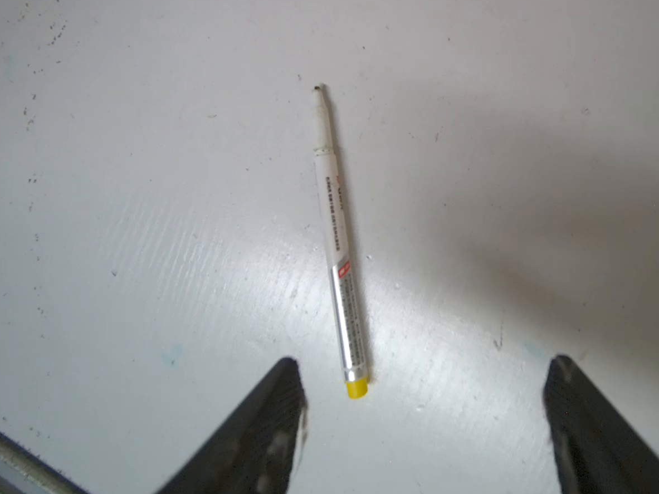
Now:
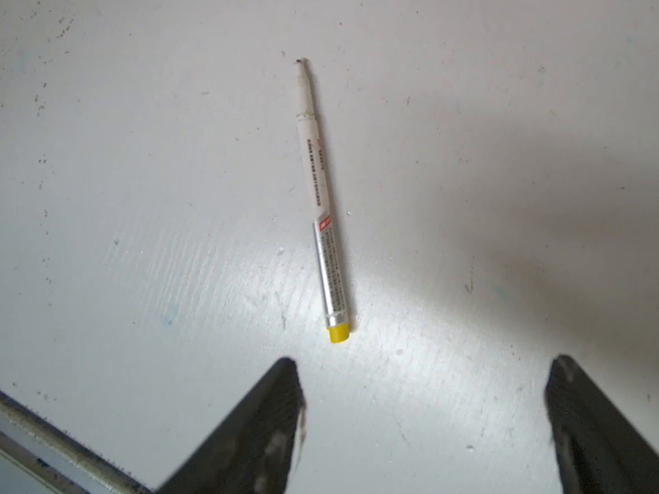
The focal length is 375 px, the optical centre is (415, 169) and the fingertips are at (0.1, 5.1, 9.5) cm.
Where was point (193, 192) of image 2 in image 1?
[198, 224]
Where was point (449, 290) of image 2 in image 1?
[476, 345]
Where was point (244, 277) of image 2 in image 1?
[253, 318]
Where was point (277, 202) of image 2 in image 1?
[291, 239]
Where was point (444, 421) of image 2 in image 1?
[467, 482]
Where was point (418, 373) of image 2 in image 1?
[440, 431]
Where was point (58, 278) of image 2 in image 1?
[51, 307]
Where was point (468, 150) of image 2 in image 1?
[501, 195]
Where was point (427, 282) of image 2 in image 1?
[452, 334]
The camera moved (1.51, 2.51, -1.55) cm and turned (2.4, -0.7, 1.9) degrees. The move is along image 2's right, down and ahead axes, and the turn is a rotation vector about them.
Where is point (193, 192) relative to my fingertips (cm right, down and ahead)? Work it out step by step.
In image 1: (198, 224)
Lens distortion: small
With the camera's turn undone = (198, 224) rotated by (-2.4, 0.7, -1.9) degrees = (205, 247)
Shift in y = 247 - 192 = 55 px
Pixels from centre = 247 - 169 = 78 px
Depth = (focal length * move down - pixels from centre * move ahead) / shift = (375 * 2.51 - 78 * (-1.55)) / 55 = (941.25 - (-120.9)) / 55 = 1062.15 / 55 = 19.3 cm
Right of the camera = (x - centre x) * depth / focal length = (193 - 415) * 19.3 / 375 = -11.4 cm
Down from the camera = (y - centre y) * depth / focal length = (192 - 169) * 19.3 / 375 = 1.2 cm
Offset = (right, down, depth) - fingertips = (-11.4, 1.2, 19.3) - (0.1, 5.1, 9.5) = (-11.5, -3.9, 9.8) cm
Between the fingers? no
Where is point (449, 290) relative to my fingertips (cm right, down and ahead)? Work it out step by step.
In image 1: (476, 345)
Lens distortion: small
With the camera's turn undone = (476, 345) rotated by (-2.4, 0.7, -1.9) degrees = (488, 363)
Shift in y = 363 - 290 = 73 px
Pixels from centre = 363 - 169 = 194 px
Depth = (focal length * move down - pixels from centre * move ahead) / shift = (375 * 2.51 - 194 * (-1.55)) / 73 = (941.25 - (-300.7)) / 73 = 1241.95 / 73 = 17.0 cm
Right of the camera: about 1.5 cm
Down from the camera: about 5.1 cm
Offset = (right, down, depth) - fingertips = (1.5, 5.1, 17.0) - (0.1, 5.1, 9.5) = (1.4, 0.0, 7.5) cm
Between the fingers? no
